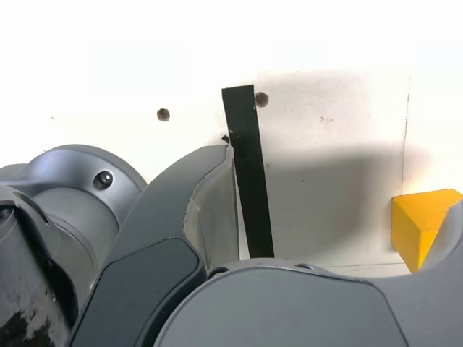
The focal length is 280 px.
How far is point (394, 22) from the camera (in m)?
0.153
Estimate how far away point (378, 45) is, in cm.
15.8
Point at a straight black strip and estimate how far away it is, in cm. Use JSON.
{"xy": [239, 97], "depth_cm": 17.7}
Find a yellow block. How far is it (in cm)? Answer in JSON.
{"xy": [418, 213], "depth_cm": 17.8}
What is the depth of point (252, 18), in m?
0.157
